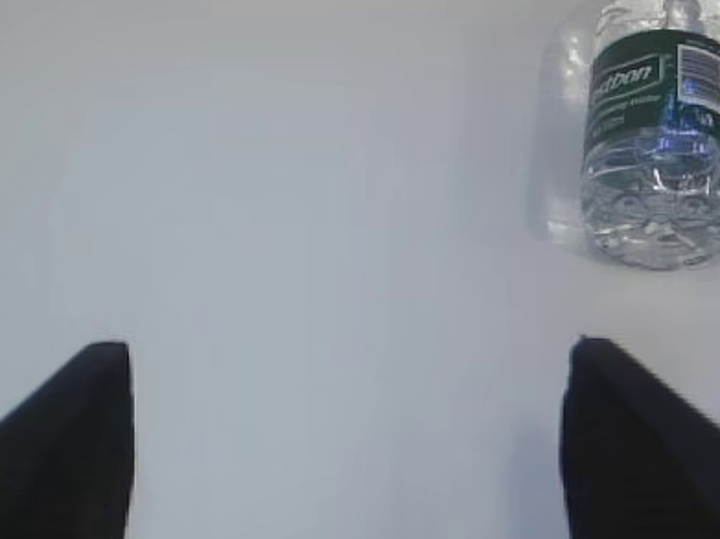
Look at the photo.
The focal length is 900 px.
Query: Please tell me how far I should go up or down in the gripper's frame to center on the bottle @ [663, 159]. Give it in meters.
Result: down by 0.046
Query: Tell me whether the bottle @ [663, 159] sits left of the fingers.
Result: No
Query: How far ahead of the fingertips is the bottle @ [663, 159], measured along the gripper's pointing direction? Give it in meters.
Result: 0.217
